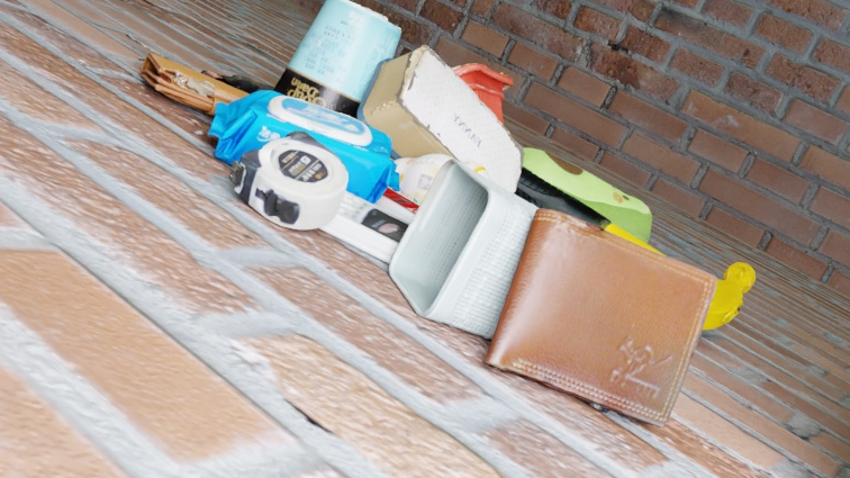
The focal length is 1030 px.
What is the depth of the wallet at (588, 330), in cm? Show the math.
Opposite edges: (511, 281), (694, 349)
Real span ~ 11.7 cm
Span in pixels = sqrt((694 - 511)**2 + (349 - 281)**2) = 195 px
Depth = focal length * real span / span in pixels = 1030 * 11.7 / 195 = 61.8 cm
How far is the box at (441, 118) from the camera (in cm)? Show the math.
Opposite edges: (382, 63), (514, 192)
Real span ~ 17.4 cm
Span in pixels = sqrt((514 - 382)**2 + (192 - 63)**2) = 185 px
Depth = focal length * real span / span in pixels = 1030 * 17.4 / 185 = 96.9 cm
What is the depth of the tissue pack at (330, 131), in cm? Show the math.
Opposite edges: (210, 125), (398, 177)
Real span ~ 15.5 cm
Span in pixels = sqrt((398 - 210)**2 + (177 - 125)**2) = 195 px
Depth = focal length * real span / span in pixels = 1030 * 15.5 / 195 = 81.9 cm
